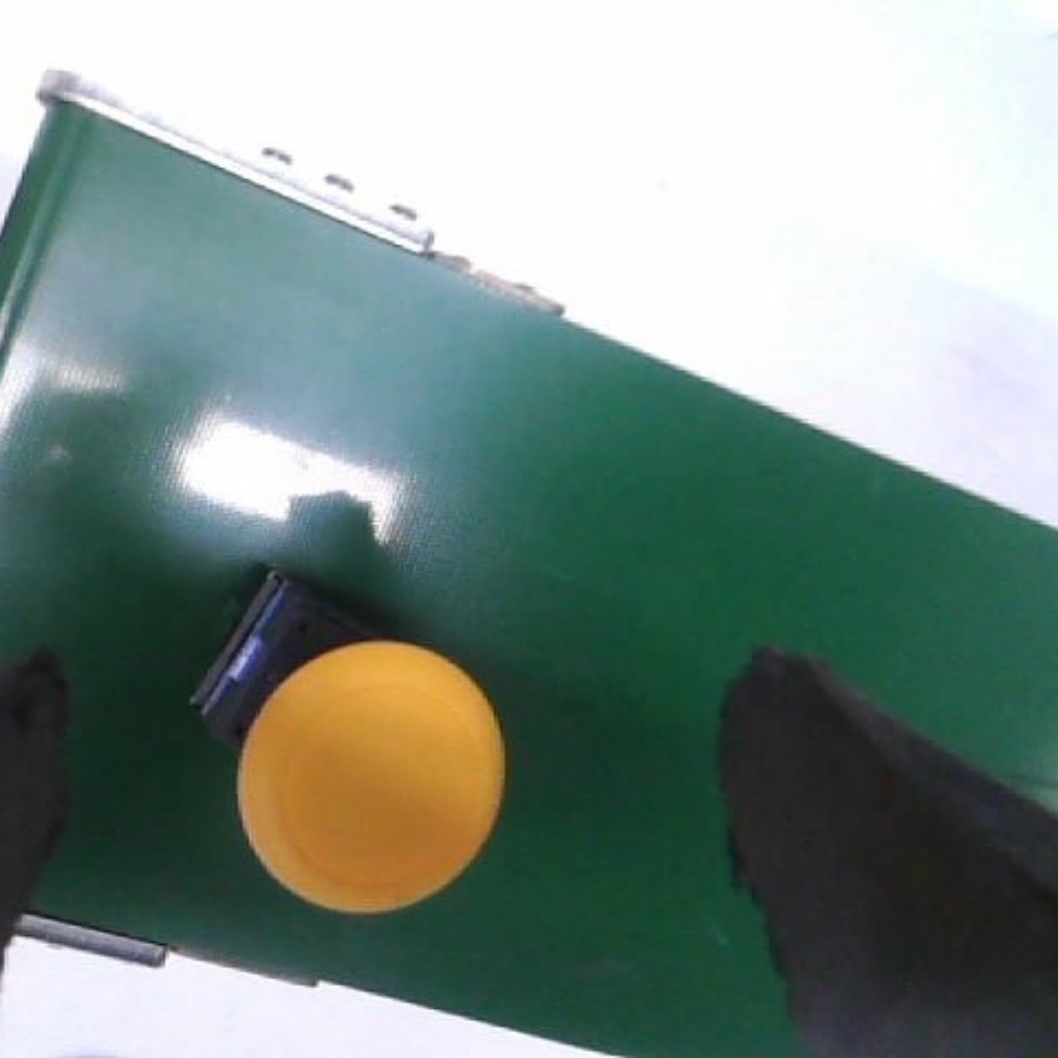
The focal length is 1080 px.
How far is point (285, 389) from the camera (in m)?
0.221
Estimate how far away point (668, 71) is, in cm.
31.1
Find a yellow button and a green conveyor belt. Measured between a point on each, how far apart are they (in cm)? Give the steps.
Yellow button: pixel (371, 774), depth ≈ 16.3 cm
Green conveyor belt: pixel (620, 530), depth ≈ 24.0 cm
Difference in the image plane ≈ 6.3 cm
Depth difference = 24.0 − 16.3 = 7.7 cm
Distance = √(difference in the image plane² + depth difference²) = √(6.3² + 7.7²) = 9.9 cm
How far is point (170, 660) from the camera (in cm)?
21.9
